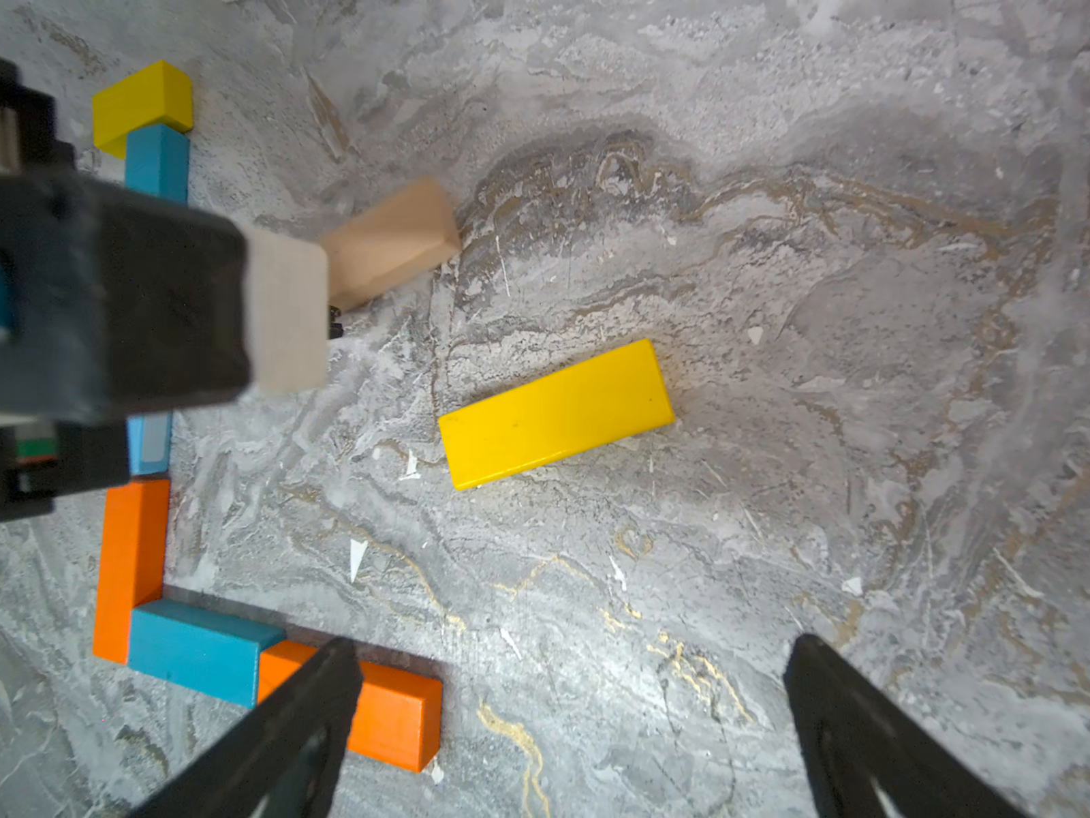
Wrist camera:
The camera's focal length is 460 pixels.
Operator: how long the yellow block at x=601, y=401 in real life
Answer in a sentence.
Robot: Along its longest axis, the yellow block at x=601, y=401 measures 9.1 centimetres.
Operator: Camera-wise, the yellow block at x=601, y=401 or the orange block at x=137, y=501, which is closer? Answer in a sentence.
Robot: The yellow block at x=601, y=401 and the orange block at x=137, y=501 differ in depth, and the closer of them is the yellow block.
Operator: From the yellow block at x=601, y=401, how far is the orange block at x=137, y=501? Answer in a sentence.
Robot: Measured in 3D, the distance from the yellow block at x=601, y=401 to the orange block at x=137, y=501 is 25.8 centimetres.
